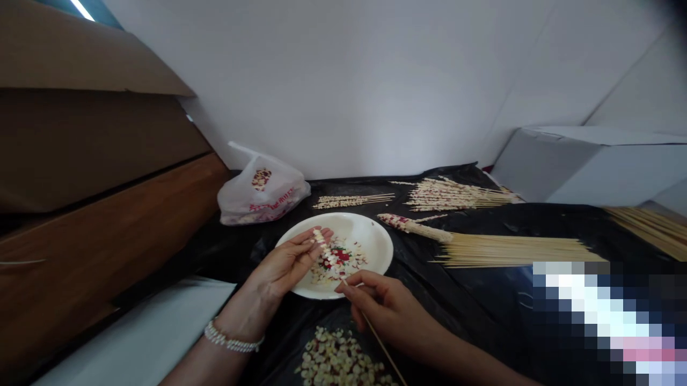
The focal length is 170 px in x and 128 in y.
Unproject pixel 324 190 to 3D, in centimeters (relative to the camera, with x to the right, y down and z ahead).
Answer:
(-9.1, -2.4, 60.1)

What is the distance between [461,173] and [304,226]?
0.587 m

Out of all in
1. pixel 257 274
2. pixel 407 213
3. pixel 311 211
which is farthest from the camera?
pixel 311 211

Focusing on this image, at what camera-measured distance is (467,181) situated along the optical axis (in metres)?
0.592

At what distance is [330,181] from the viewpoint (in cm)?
65.8

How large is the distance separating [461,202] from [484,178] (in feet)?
0.627

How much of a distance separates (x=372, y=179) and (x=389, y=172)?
0.074 meters

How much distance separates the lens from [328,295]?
23.8 cm

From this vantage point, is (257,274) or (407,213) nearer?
(257,274)

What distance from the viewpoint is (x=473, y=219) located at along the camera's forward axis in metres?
0.392

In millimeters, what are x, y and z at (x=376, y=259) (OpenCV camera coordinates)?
(50, 158, 310)

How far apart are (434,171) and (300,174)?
491 millimetres

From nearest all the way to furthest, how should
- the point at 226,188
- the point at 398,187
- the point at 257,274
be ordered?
the point at 257,274 → the point at 226,188 → the point at 398,187

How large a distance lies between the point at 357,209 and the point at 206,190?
457 mm

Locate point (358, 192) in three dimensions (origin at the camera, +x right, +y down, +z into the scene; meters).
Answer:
(0.029, -0.011, 0.566)

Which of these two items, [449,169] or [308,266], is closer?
[308,266]

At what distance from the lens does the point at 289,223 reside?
48.6 cm

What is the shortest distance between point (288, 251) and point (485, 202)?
0.522m

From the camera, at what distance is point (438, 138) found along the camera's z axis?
1.803 feet

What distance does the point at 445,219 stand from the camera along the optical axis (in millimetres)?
401

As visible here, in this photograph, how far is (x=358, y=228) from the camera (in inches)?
15.02

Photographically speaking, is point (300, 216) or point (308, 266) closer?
point (308, 266)

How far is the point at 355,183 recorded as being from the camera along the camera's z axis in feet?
2.069
